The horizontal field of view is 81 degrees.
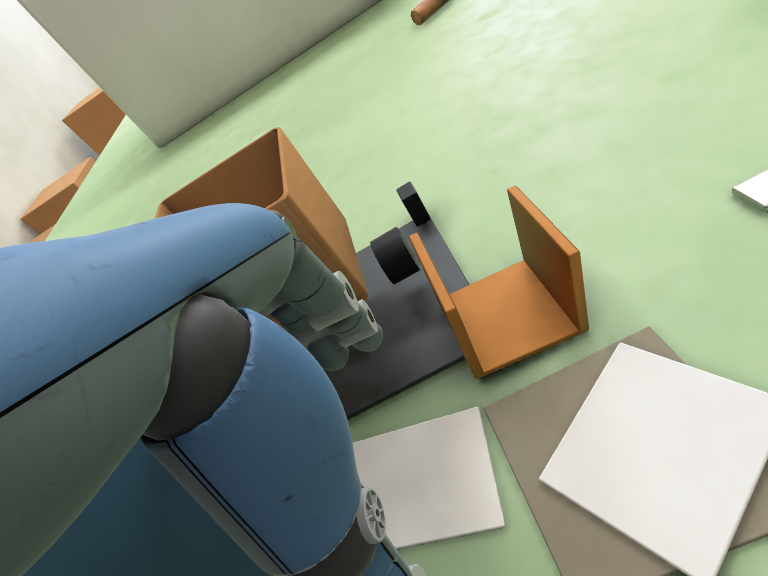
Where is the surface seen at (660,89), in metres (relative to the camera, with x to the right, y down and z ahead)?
(0.310, -0.223, 0.501)

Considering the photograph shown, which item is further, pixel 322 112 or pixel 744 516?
pixel 322 112

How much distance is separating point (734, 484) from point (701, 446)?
24 millimetres

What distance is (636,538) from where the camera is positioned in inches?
10.13

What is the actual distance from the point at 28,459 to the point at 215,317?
50 mm

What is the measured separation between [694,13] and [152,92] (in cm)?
136.1

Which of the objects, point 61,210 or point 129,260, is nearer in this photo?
point 129,260

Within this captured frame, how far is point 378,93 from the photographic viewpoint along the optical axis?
88.1 centimetres

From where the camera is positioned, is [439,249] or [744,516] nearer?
[744,516]

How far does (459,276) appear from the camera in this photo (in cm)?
45.6

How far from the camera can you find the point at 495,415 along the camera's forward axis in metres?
0.348

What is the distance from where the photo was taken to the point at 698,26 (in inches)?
21.27

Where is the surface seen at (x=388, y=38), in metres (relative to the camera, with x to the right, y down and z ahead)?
(0.011, -0.597, 1.069)

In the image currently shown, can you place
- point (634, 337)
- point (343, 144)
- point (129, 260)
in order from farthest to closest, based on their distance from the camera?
point (343, 144), point (634, 337), point (129, 260)

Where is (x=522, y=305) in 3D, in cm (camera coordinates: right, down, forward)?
(12.2, 1.5, 39.4)

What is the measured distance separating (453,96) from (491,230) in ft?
1.130

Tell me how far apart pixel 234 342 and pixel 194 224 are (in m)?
0.044

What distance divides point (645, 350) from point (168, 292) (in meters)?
0.330

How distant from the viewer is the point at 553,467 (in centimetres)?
30.1

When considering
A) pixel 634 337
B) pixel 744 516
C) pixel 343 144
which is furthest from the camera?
pixel 343 144

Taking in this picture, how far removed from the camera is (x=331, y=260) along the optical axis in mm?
346

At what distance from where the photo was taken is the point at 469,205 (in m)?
0.530

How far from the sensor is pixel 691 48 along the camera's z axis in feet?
1.707
